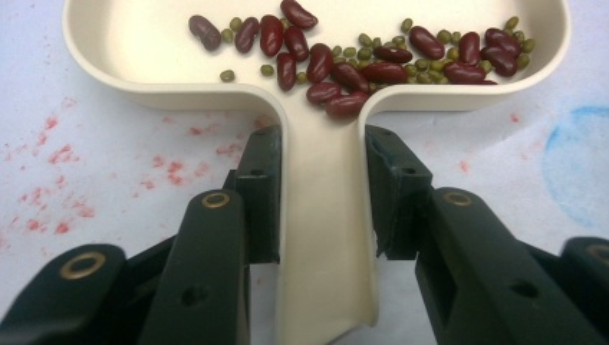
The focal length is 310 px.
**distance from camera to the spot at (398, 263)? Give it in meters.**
Looks like 0.103 m.

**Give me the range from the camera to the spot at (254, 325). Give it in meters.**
About 0.098 m.

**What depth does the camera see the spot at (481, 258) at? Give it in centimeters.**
4.6 cm or so.

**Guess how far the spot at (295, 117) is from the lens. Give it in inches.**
Close to 4.0 in.

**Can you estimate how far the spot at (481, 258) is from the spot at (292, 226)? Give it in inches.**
I get 2.2 in.

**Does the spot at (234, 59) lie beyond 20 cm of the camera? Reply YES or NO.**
NO

